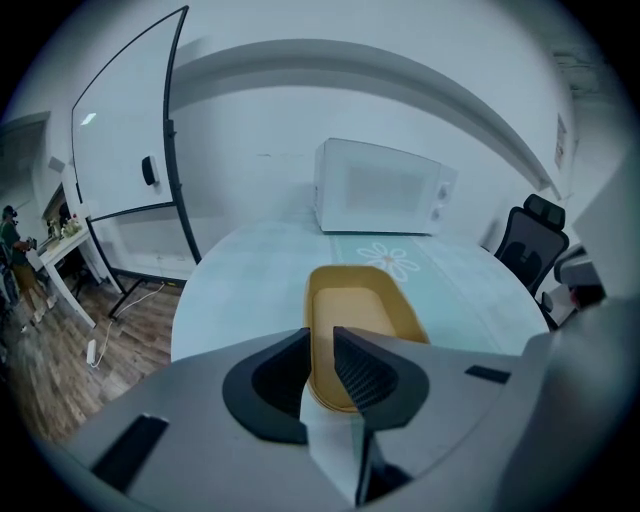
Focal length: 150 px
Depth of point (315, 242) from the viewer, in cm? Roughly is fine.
40
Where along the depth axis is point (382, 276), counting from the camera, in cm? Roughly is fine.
20
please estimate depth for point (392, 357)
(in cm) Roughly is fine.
6
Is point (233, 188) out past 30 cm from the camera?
yes
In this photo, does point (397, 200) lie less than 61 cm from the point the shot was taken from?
yes
